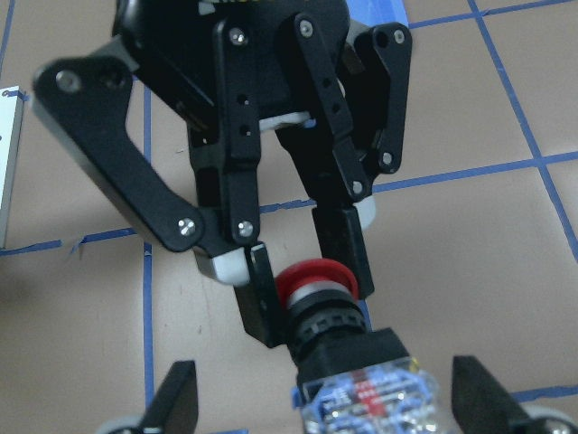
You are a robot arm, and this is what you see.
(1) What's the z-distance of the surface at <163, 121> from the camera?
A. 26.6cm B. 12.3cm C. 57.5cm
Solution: C.
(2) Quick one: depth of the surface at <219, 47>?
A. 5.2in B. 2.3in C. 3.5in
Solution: A.
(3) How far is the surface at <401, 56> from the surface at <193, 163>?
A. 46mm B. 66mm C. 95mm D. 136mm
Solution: C.
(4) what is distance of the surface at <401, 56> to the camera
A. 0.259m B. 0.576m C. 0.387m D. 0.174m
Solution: D.
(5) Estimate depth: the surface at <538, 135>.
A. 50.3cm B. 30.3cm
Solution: A.
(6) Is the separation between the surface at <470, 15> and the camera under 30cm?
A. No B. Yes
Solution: A.
